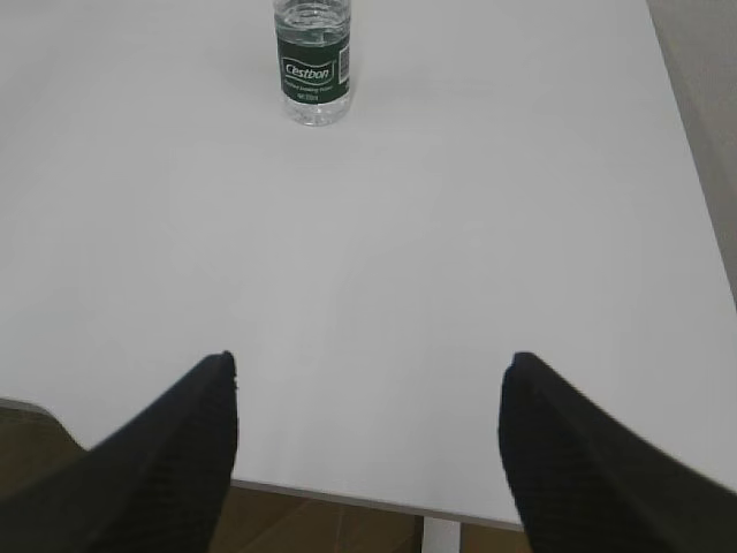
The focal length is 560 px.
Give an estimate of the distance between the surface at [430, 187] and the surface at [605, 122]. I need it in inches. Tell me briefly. They're about 7.3 inches apart.
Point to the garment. The camera can't see the garment from here.
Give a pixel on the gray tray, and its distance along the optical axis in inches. I'd need a view that shows the gray tray, and this one doesn't.
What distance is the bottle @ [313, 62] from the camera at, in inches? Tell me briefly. Its depth is about 17.5 inches.
